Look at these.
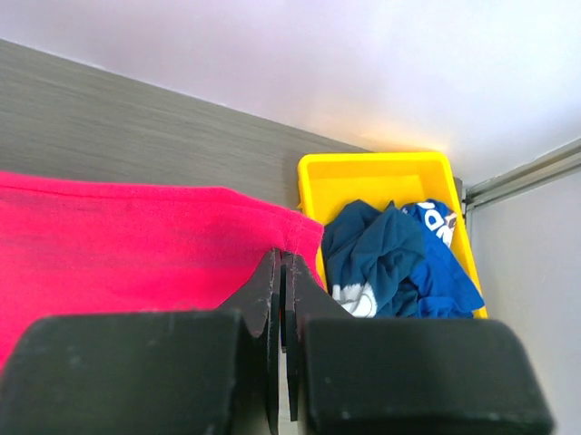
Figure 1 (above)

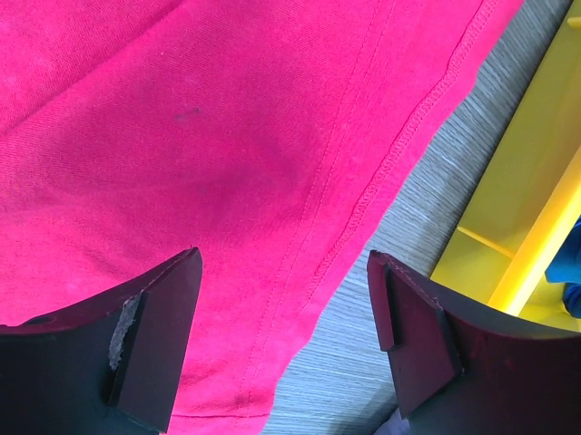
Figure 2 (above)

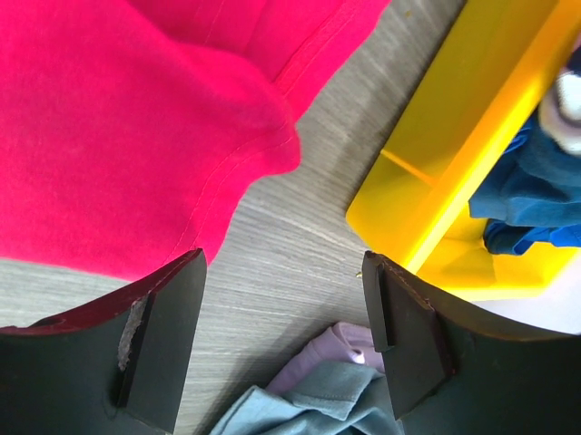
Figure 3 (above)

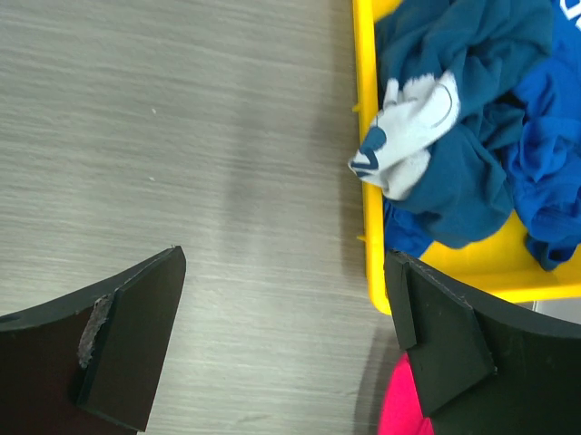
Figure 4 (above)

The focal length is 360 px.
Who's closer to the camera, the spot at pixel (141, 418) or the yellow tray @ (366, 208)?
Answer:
the spot at pixel (141, 418)
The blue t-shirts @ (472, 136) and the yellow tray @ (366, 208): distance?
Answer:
9.7 centimeters
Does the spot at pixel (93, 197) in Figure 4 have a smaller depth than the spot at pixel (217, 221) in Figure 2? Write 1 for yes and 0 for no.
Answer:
0
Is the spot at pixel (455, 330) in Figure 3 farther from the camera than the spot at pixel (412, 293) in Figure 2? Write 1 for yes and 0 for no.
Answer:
0
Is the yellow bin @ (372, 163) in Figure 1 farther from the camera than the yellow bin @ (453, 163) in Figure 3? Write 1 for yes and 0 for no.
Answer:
1
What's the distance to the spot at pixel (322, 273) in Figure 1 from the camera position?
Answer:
46.2 centimeters
